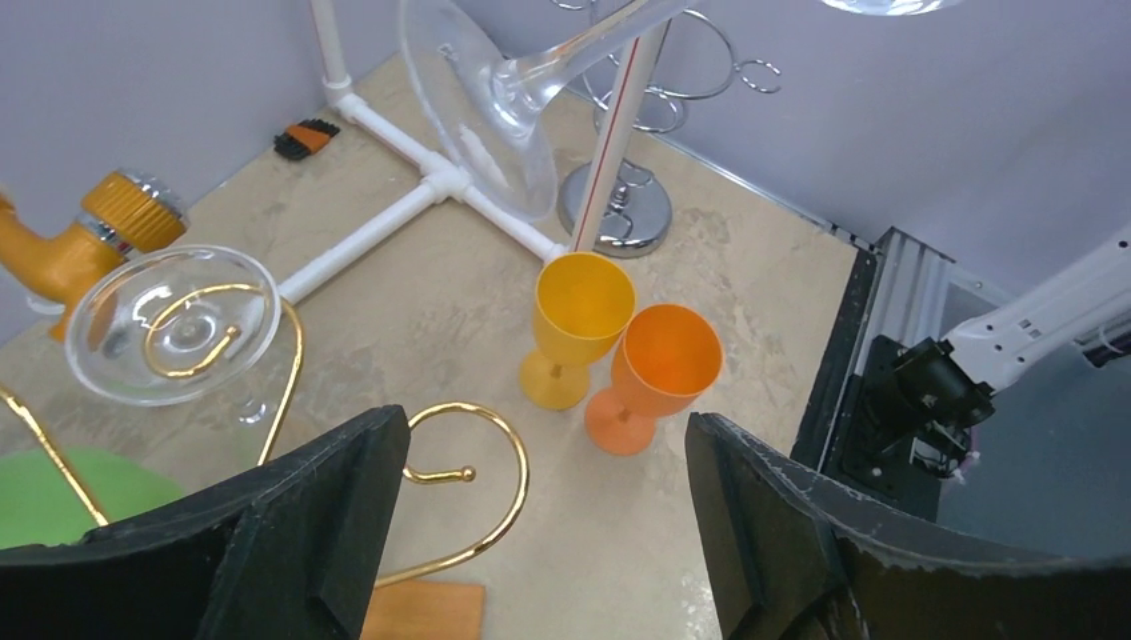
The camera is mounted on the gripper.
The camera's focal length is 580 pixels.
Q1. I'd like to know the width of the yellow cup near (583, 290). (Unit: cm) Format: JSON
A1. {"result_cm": 6.8}

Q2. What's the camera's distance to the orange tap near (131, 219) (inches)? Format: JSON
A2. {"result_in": 10.4}

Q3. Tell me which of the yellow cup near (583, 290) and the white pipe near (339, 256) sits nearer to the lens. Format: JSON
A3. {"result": "yellow cup"}

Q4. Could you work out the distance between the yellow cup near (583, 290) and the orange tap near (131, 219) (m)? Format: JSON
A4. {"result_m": 0.324}

